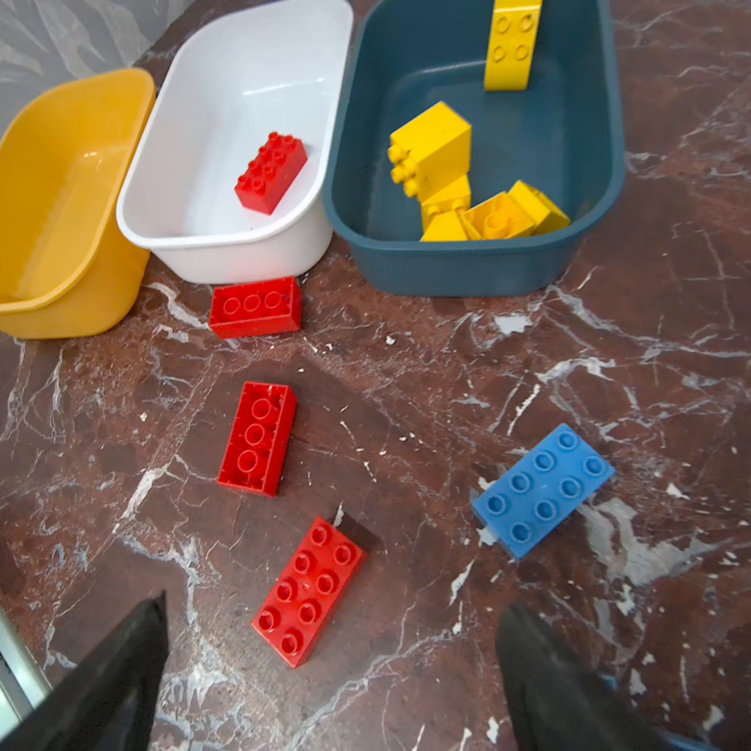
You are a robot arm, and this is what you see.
**Question:** Taking error as where the robot ended minus where it should be, in image x increasing rightward: if it should be at the red lego at (x=301, y=601) but ended at the blue brick at (x=561, y=473), is the error positive or negative? Format: JSON
**Answer:** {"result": "positive"}

**Question:** Which half of the photo would a careless crop have to discard to lose the yellow brick at (x=506, y=40), left or right? Format: JSON
**Answer:** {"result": "right"}

**Question:** Swinging the camera left or right would put the yellow brick at (x=506, y=40) closer to the centre of view. Which is it? Format: JSON
**Answer:** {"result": "right"}

**Question:** If a vertical crop line were drawn between the red lego at (x=301, y=601) and the blue brick at (x=561, y=473), which side, left or right, should you keep to retain the red lego at (x=301, y=601)? Format: JSON
**Answer:** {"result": "left"}

